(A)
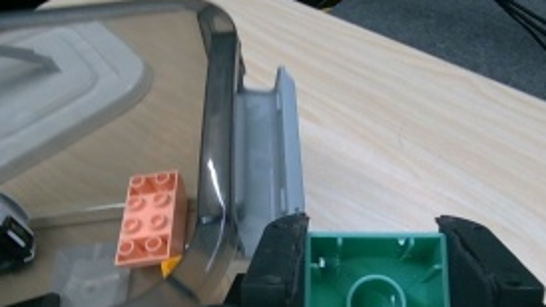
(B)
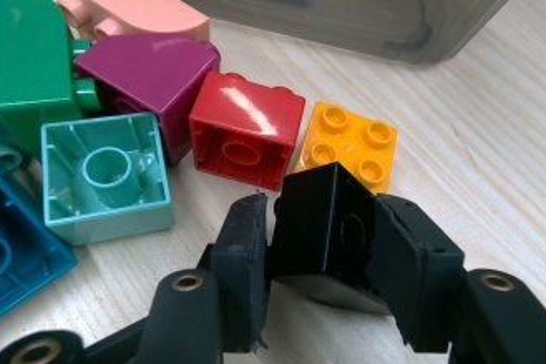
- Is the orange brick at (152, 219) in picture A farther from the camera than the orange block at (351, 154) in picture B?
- Yes
